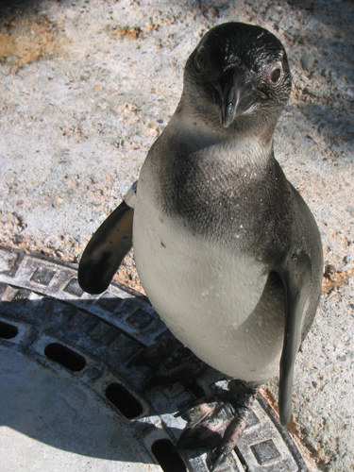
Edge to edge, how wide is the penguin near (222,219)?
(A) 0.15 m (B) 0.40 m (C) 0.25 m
C

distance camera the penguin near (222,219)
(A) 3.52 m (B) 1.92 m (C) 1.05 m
C

